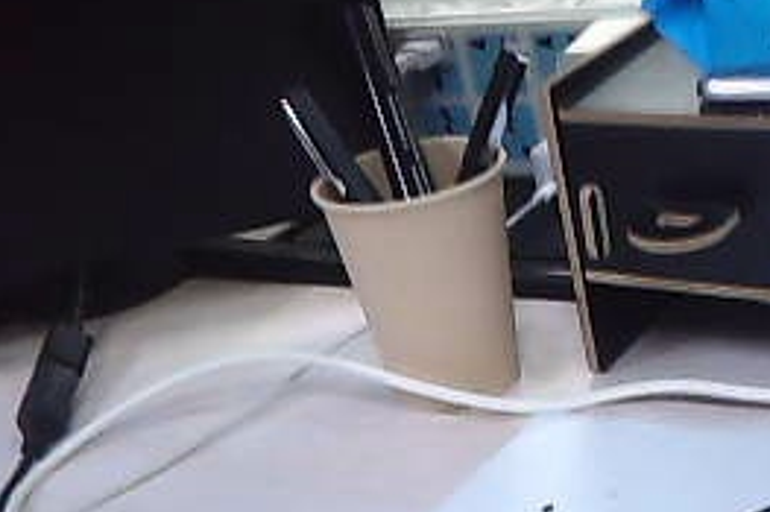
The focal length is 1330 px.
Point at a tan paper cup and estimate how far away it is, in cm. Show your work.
Position in the image: (425, 256)
Edge pixels: (350, 274), (508, 261)
Size in pixels = √((508 − 350)² + (274 − 261)²) = 159 px
Actual size ≈ 6.1 cm
Depth = focal length × actual size / size in pixels = 1330 × 6.1 / 159 = 51.0 cm
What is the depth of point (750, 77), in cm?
45.4
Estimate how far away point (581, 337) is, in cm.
57.3
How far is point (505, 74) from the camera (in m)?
0.50
